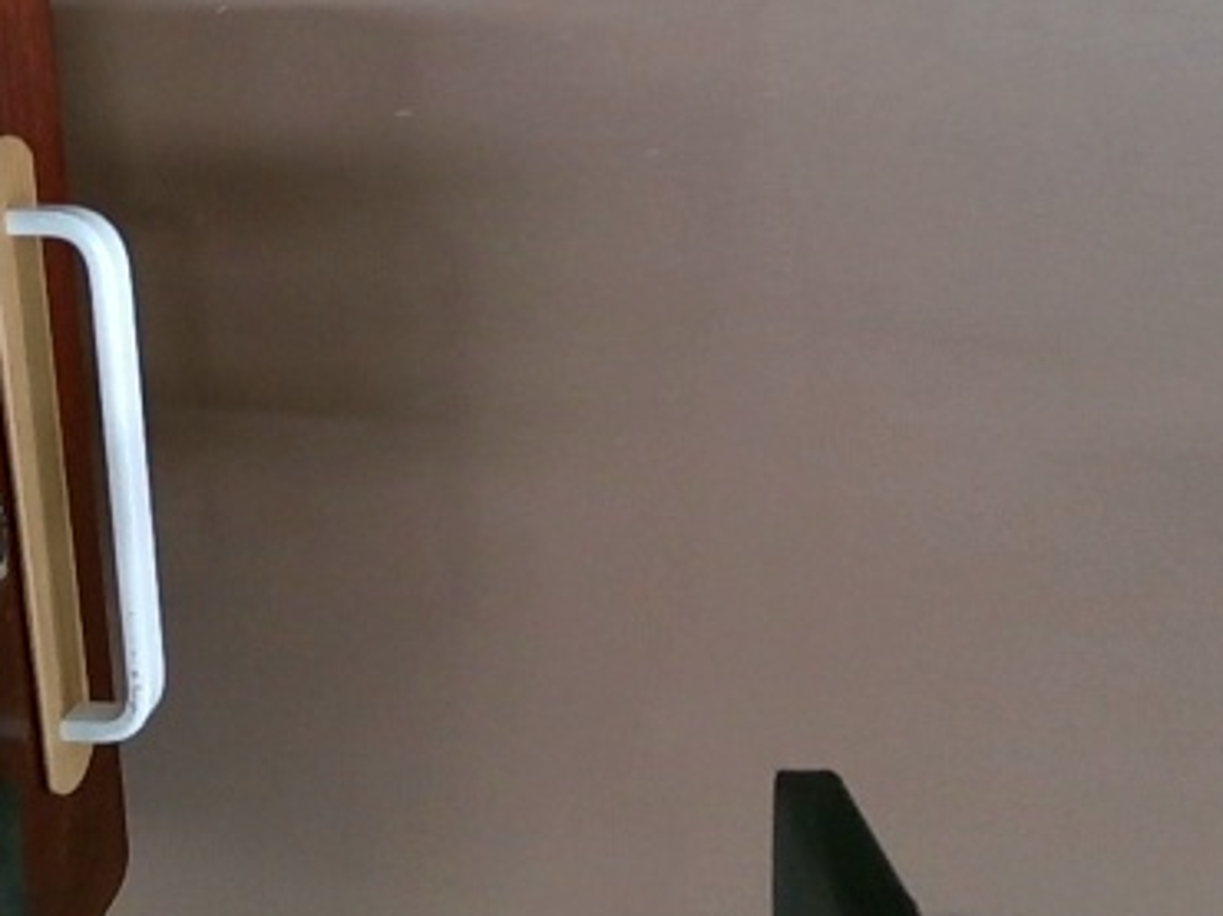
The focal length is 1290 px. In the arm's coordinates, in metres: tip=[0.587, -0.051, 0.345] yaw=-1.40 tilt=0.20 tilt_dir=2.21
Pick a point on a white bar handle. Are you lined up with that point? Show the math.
White bar handle: pixel (127, 471)
Going straight down, the gripper lands at: (601, 234)
Offset right in the image ≈ -0.131 m
Offset up in the image ≈ -0.047 m
Image right, in the arm's axes = (cos(yaw), sin(yaw)) = (cos(-1.40), sin(-1.40)) = (0.170, -0.985)
Image up, in the arm's axes = (-sin(yaw), cos(yaw)) = (0.985, 0.170)
Move = offset right × image right + offset up × image up = -0.131 × (0.170, -0.985) + (-0.047) × (0.985, 0.170) = (-0.069, 0.121) m
Goal = tip + move = (0.587, -0.051) + (-0.069, 0.121) = (0.518, 0.070) m
Length of the move = √((-0.069)² + 0.121²) = 0.139 m
Lined up (within 0.02 m)? 0.139 ≥ 0.02, so no
